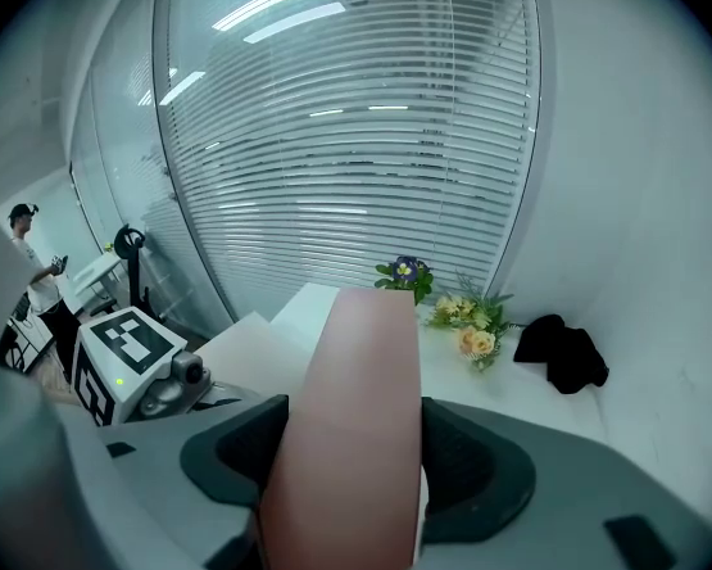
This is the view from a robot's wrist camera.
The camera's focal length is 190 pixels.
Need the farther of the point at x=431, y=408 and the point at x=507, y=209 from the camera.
The point at x=507, y=209.
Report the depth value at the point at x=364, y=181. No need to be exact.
412 mm.
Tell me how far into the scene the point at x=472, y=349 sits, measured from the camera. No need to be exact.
305 mm.
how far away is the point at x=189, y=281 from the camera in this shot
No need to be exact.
924 mm.
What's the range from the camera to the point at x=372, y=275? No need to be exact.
533 mm.
